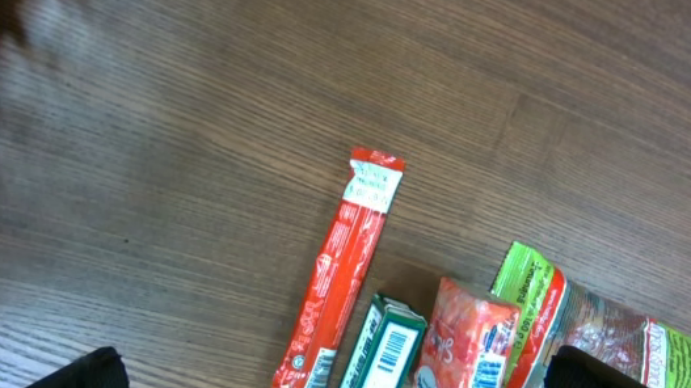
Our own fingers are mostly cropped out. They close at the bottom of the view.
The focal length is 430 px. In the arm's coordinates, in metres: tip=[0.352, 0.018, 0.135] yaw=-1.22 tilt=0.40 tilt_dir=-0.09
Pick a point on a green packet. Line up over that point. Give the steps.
Green packet: pixel (388, 341)
Spot straight below the gripper: (291, 254)
Error right in the image ≈ 0.048 m
Error up in the image ≈ -0.042 m
Image right, in the arm's axes = (cos(yaw), sin(yaw)) = (cos(-1.22), sin(-1.22)) = (0.344, -0.939)
Image up, in the arm's axes = (-sin(yaw), cos(yaw)) = (0.939, 0.344)
Move = error right * image right + error up * image up = 0.048 * (0.344, -0.939) + (-0.042) * (0.939, 0.344) = (-0.023, -0.060) m
Goal = tip + move = (0.352, 0.018) + (-0.023, -0.060) = (0.329, -0.042) m
Length of the move = sqrt((-0.023)^2 + (-0.060)^2) = 0.064 m
Already lined up (within 0.02 m)? 0.064 >= 0.02, so no
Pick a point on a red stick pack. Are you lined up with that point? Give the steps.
Red stick pack: pixel (302, 375)
Spot straight below the gripper: (291, 254)
Error right in the image ≈ 0.006 m
Error up in the image ≈ -0.069 m
Image right, in the arm's axes = (cos(yaw), sin(yaw)) = (cos(-1.22), sin(-1.22)) = (0.344, -0.939)
Image up, in the arm's axes = (-sin(yaw), cos(yaw)) = (0.939, 0.344)
Move = error right * image right + error up * image up = 0.006 * (0.344, -0.939) + (-0.069) * (0.939, 0.344) = (-0.063, -0.029) m
Goal = tip + move = (0.352, 0.018) + (-0.063, -0.029) = (0.289, -0.011) m
Length of the move = sqrt((-0.063)^2 + (-0.029)^2) = 0.069 m
Lined up (within 0.02 m)? 0.069 >= 0.02, so no
